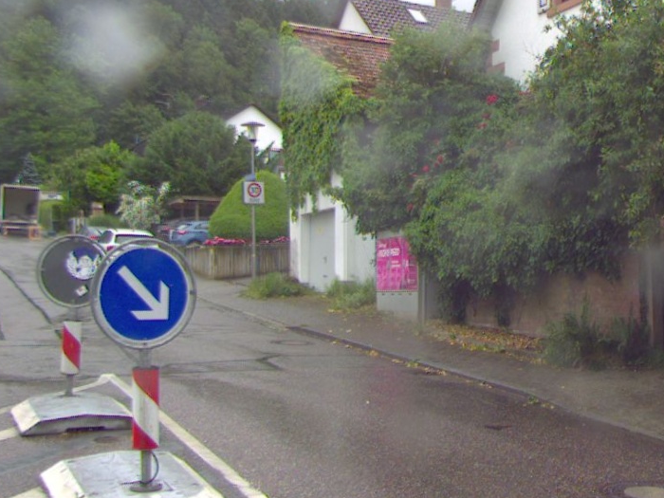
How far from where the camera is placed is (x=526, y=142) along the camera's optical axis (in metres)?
10.4

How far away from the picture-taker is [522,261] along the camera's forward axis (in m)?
14.4

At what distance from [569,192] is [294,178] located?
15658mm

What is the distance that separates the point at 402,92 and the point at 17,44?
483 inches

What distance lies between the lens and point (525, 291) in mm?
15144

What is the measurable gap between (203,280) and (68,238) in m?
0.85

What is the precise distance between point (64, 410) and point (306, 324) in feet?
5.08

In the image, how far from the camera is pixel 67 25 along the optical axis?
6107mm

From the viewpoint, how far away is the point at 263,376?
629cm

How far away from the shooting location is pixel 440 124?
17.8 m

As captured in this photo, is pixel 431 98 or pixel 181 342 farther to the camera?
pixel 431 98

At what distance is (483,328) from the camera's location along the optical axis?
15343 mm

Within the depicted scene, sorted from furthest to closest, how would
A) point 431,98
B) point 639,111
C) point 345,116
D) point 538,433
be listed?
1. point 345,116
2. point 431,98
3. point 538,433
4. point 639,111

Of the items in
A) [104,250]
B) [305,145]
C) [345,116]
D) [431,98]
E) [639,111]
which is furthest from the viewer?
[305,145]

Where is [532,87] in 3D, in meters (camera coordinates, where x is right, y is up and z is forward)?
(2.44, 1.89, 11.16)

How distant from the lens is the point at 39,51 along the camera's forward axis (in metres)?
6.06

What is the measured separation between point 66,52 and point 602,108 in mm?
6121

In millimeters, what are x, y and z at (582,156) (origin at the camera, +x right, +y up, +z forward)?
(2905, 1033, 10518)

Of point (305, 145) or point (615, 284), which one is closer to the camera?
point (615, 284)

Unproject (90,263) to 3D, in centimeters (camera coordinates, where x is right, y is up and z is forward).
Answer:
(-146, -9, 614)

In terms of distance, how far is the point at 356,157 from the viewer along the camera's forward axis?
68.0ft

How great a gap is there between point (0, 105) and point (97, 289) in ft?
3.87

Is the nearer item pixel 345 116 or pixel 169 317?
pixel 169 317
